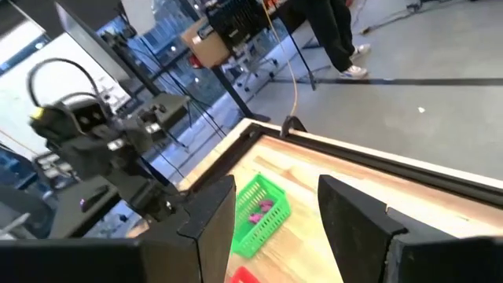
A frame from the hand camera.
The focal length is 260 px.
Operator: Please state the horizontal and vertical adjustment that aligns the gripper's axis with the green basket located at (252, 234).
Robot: 0.018 m to the left, 0.272 m down.
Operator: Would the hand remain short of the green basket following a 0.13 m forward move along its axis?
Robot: Yes.
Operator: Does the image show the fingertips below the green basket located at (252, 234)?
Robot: No.
